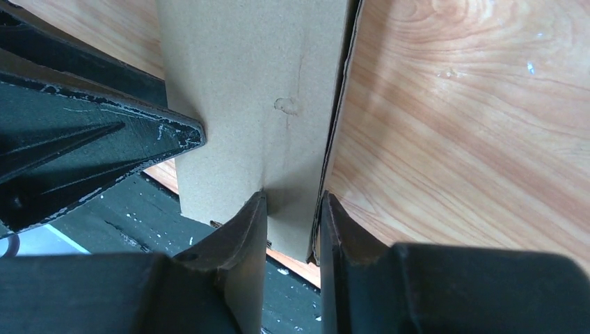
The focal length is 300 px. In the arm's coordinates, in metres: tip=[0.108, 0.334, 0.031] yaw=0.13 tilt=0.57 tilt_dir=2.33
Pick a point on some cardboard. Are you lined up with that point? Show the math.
Cardboard: pixel (257, 52)
Going straight down, the gripper lands at: (280, 201)
Error right in the image ~ -0.008 m
Error up in the image ~ 0.070 m
Image right, in the arm's axes = (cos(yaw), sin(yaw)) = (cos(0.13), sin(0.13)) = (0.992, 0.130)
Image up, in the arm's axes = (-sin(yaw), cos(yaw)) = (-0.130, 0.992)
Move = error right * image right + error up * image up = -0.008 * (0.992, 0.130) + 0.070 * (-0.130, 0.992) = (-0.017, 0.068) m
New position = tip + move = (0.108, 0.334) + (-0.017, 0.068) = (0.091, 0.402) m
Distance to move = sqrt((-0.017)**2 + 0.068**2) = 0.070 m
Lined up (within 0.02 m)? 0.070 >= 0.02, so no
